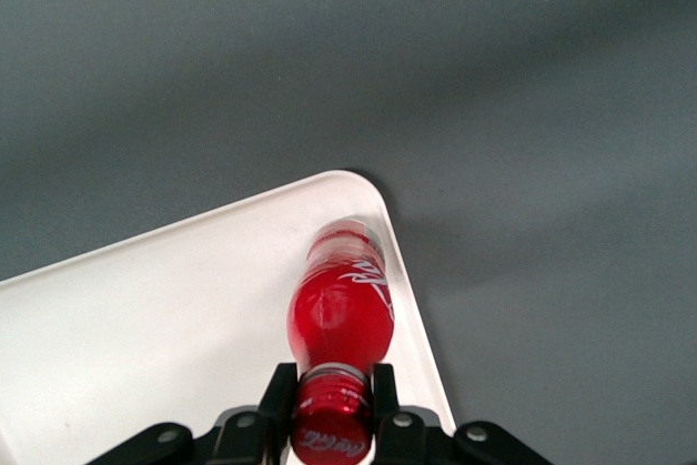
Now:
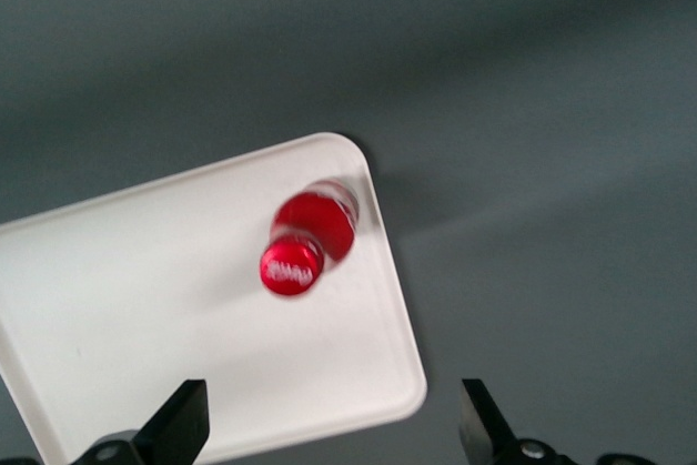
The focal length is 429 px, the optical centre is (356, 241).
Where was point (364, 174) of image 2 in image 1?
[381, 215]
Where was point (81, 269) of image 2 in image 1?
[68, 333]
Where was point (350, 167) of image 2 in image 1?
[364, 206]
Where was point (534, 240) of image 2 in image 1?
[584, 282]
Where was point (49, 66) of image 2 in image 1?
[23, 110]
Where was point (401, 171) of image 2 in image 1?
[424, 209]
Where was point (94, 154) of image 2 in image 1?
[77, 206]
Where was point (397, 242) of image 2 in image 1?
[423, 291]
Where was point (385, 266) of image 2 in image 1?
[410, 319]
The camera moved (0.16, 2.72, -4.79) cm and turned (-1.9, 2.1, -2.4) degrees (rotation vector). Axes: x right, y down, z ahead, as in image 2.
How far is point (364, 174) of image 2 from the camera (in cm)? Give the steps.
In image 1: (381, 215)
Lens distortion: small
Corrected for the turn = (381, 215) rotated by (1.9, -2.1, 2.4) degrees = (367, 201)
Disparity in y = 201 - 174 = 27 px
Pixels from centre = 201 - 241 = -40 px
Depth = (focal length * move down - pixels from centre * move ahead) / disparity = (429 * 2.72 - (-40) * (-4.79)) / 27 = (1166.88 - 191.6) / 27 = 975.28 / 27 = 36.1 cm
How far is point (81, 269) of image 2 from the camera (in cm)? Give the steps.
In image 1: (68, 333)
Lens distortion: small
Corrected for the turn = (68, 333) rotated by (1.9, -2.1, 2.4) degrees = (43, 308)
Disparity in y = 308 - 269 = 39 px
Pixels from centre = 308 - 241 = 67 px
Depth = (focal length * move down - pixels from centre * move ahead) / disparity = (429 * 2.72 - 67 * (-4.79)) / 39 = (1166.88 - (-320.93)) / 39 = 1487.81 / 39 = 38.1 cm
